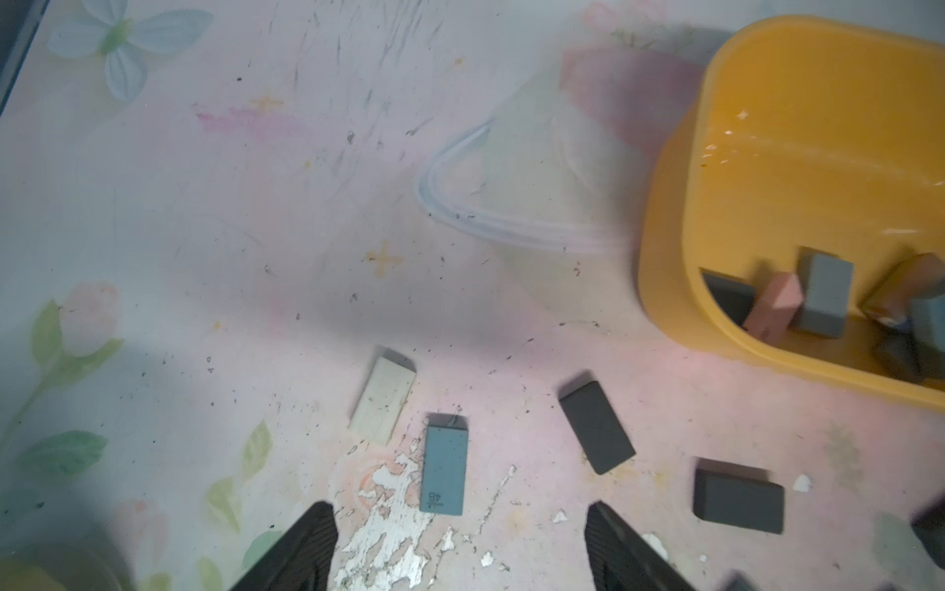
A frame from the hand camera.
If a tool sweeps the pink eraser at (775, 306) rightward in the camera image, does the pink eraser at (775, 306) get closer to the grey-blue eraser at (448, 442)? no
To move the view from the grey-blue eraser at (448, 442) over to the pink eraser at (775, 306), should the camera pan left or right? right
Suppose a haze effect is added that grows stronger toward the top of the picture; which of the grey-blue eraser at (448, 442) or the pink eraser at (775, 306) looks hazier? the pink eraser
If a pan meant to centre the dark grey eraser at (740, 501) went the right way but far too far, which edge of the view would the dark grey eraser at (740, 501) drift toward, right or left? left
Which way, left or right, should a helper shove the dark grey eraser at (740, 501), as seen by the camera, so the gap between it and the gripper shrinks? left
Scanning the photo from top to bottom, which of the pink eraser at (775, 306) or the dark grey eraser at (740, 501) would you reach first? the pink eraser
